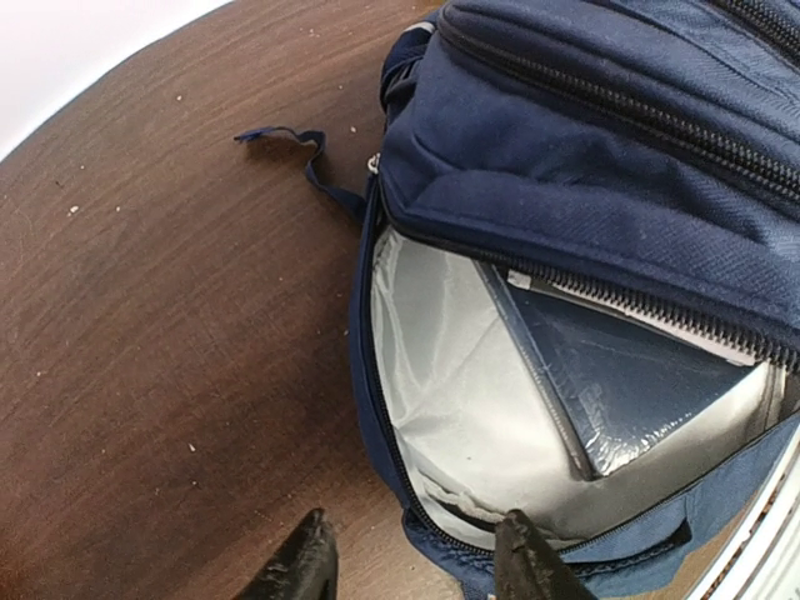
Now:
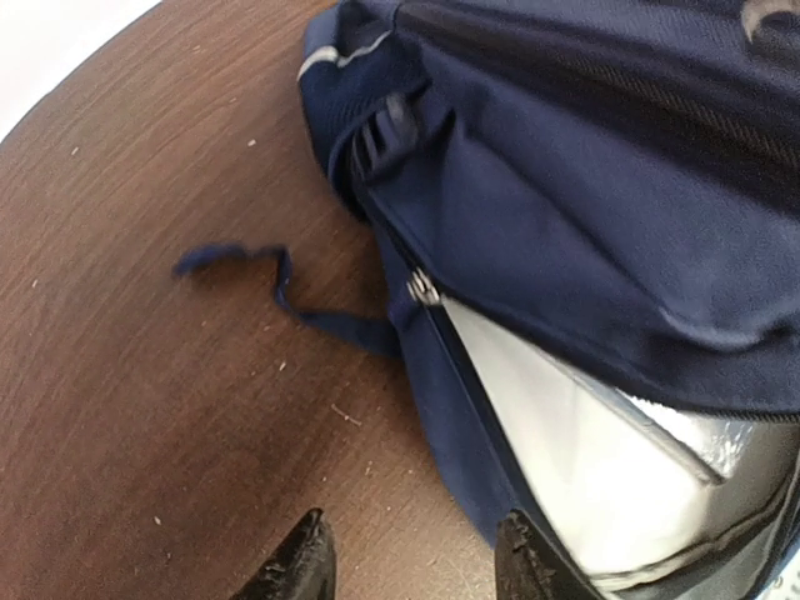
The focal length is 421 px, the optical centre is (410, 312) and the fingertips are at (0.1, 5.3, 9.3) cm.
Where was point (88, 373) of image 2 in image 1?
[156, 300]
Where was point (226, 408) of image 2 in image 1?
[286, 358]
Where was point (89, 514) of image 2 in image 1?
[123, 430]
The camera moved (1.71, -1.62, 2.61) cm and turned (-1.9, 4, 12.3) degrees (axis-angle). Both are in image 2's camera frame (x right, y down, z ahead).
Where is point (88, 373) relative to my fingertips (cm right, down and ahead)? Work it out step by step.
Match in image 1: (156, 300)
Lens distortion: too large to triangulate
Estimated depth: about 21.4 cm
Right of the camera: about -20.7 cm
Down from the camera: about 3.9 cm
Offset = (right, down, depth) - fingertips = (-20.7, 3.9, 21.4) - (0.1, 5.3, 9.3) = (-20.8, -1.4, 12.1) cm
If I closed now, would that point be between the fingertips? no
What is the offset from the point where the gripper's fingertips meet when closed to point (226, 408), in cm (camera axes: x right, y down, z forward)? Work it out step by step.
Match in image 1: (286, 358)
Lens distortion: too large to triangulate
Estimated depth: about 21.3 cm
Right of the camera: about -10.1 cm
Down from the camera: about 5.3 cm
Offset = (right, down, depth) - fingertips = (-10.1, 5.3, 21.3) - (0.1, 5.3, 9.3) = (-10.2, 0.0, 12.0) cm
If I closed now, would that point be between the fingertips? no
